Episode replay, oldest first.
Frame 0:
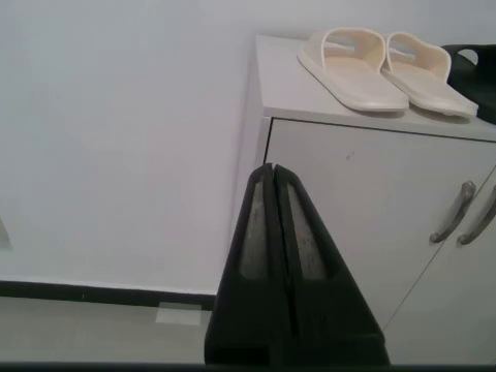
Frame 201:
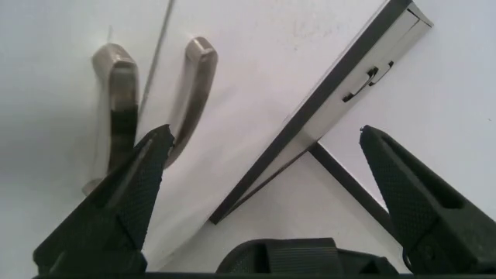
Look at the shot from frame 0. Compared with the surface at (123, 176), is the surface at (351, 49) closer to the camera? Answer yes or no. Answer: yes
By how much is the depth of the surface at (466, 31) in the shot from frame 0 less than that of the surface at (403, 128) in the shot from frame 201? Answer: 341 millimeters
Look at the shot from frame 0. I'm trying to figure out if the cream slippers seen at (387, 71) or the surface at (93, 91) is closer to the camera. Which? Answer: the cream slippers seen at (387, 71)
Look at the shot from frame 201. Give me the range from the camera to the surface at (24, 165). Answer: roughly 124 millimeters
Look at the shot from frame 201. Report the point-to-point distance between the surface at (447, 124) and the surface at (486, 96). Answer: roughly 130 millimeters
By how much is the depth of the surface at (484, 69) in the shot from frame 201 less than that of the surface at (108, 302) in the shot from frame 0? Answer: 221 millimeters
